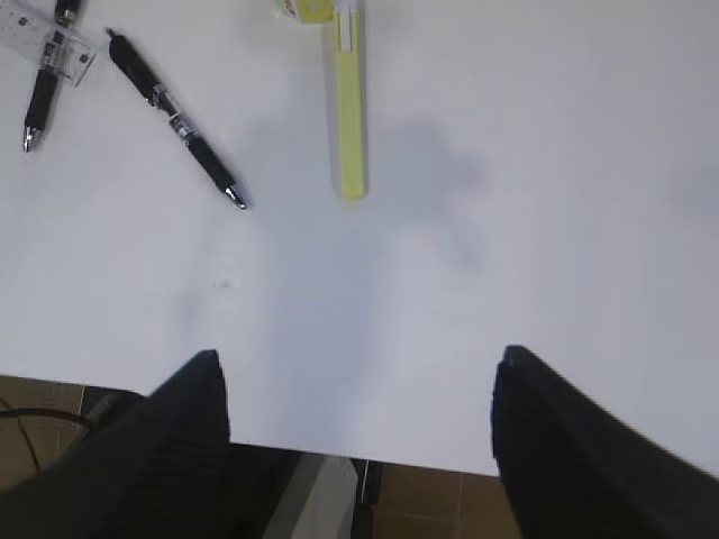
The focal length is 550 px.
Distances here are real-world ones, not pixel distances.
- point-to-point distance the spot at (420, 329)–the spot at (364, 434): 3.0 inches
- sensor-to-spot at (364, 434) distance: 13.8 inches
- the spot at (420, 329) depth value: 13.7 inches
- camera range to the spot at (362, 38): 14.0 inches
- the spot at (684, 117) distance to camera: 13.3 inches
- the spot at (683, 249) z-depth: 13.2 inches
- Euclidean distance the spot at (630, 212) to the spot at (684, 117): 2.6 inches
